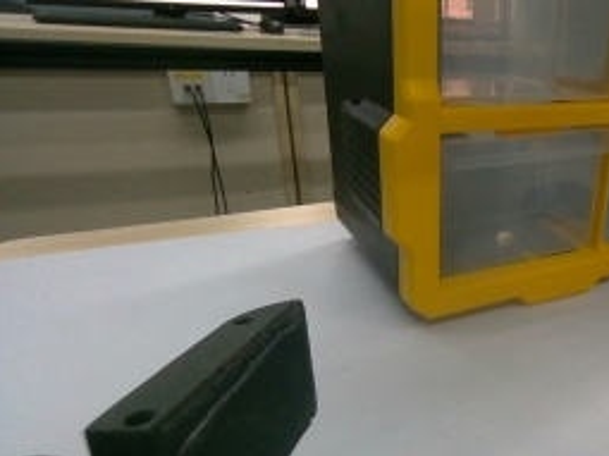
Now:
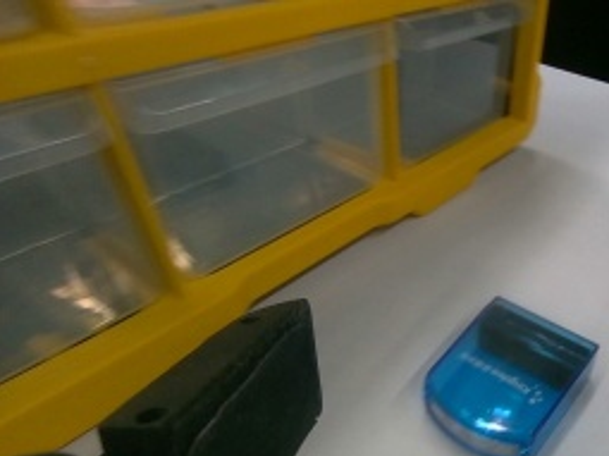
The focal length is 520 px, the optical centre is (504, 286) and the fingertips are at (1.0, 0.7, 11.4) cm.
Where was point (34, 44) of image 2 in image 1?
[606, 104]
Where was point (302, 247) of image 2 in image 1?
out of view
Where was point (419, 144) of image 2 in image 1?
out of view
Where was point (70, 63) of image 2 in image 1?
out of view
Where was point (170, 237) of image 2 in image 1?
[603, 214]
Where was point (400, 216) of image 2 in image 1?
out of view
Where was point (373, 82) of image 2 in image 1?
out of view
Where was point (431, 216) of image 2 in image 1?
out of view
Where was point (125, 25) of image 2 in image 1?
out of view
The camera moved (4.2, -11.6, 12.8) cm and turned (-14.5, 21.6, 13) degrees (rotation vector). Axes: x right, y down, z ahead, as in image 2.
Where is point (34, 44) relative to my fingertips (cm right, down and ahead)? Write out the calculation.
Same point in image 1: (606, 104)
Lens distortion: small
Without the rotation = (606, 104) rotated by (14.5, -21.6, -13) degrees = (341, -64)
Shift in x = 341 - 34 = 307 px
Pixels from centre = 341 - 504 = -163 px
Depth = (focal length * move right - pixels from centre * move ahead) / shift = (520 * 4.2 - (-163) * 12.8) / 307 = (2184 - (-2086.4)) / 307 = 4270.4 / 307 = 13.9 cm
Right of the camera = (x - centre x) * depth / focal length = (34 - 504) * 13.9 / 520 = -12.6 cm
Down from the camera = (y - centre y) * depth / focal length = (44 - 286) * 13.9 / 520 = -6.5 cm
Offset = (right, down, depth) - fingertips = (-12.6, -6.5, 13.9) - (1.0, 0.7, 11.4) = (-13.6, -7.2, 2.5) cm
Would the fingertips close on that exact spot? no
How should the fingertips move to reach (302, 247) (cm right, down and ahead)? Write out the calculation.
Same point in image 1: out of view, so can't triangulate
Depth by eye ~ 24.1 cm
Right of the camera = (x - centre x) * depth / focal length = (302 - 504) * 24.1 / 520 = -9.4 cm
Down from the camera = (y - centre y) * depth / focal length = (247 - 286) * 24.1 / 520 = -1.8 cm
Offset = (right, down, depth) - fingertips = (-9.4, -1.8, 24.1) - (1.0, 0.7, 11.4) = (-10.4, -2.5, 12.7) cm
Would the fingertips close on that exact spot? no
